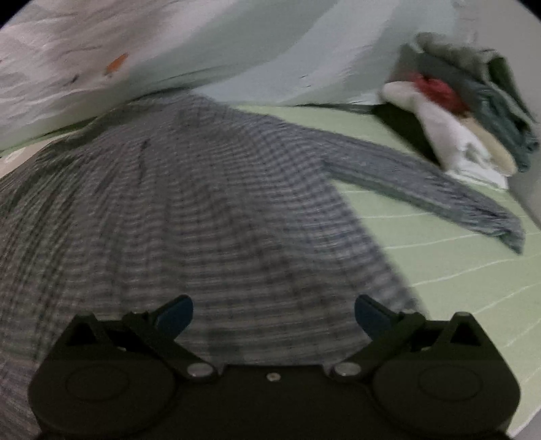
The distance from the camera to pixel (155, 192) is 256 millimeters.
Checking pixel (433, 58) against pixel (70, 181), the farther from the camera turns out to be pixel (433, 58).
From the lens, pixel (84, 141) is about 366 millimeters away.
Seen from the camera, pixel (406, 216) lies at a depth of 265 millimeters.
